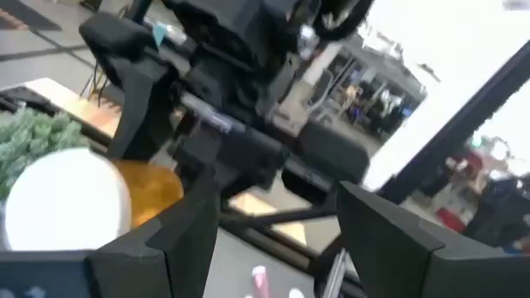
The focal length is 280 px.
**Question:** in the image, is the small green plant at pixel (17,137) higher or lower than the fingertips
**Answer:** higher

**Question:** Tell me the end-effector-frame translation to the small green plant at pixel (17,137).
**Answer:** 29.0 cm to the left, 5.1 cm down, 21.6 cm forward

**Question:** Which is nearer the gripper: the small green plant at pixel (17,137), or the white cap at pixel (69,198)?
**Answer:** white cap

